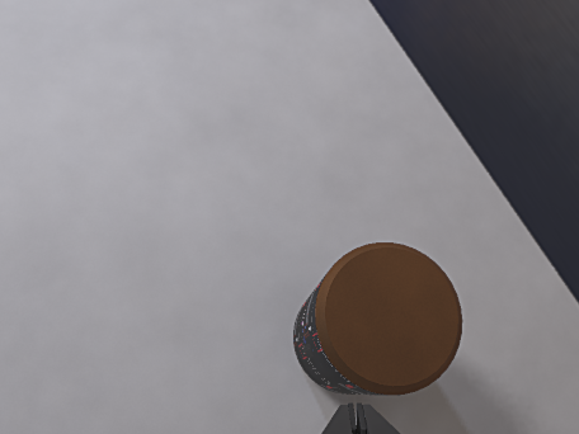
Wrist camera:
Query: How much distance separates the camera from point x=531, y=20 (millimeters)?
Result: Roughly 694 mm
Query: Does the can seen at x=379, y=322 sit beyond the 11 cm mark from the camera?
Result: Yes
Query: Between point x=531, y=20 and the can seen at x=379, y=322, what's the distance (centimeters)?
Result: Roughly 64.3 cm
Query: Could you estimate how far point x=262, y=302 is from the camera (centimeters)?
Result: Roughly 34.1 cm
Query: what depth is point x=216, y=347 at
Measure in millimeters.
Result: Roughly 328 mm
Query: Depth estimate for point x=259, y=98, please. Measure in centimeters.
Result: Roughly 39.2 cm
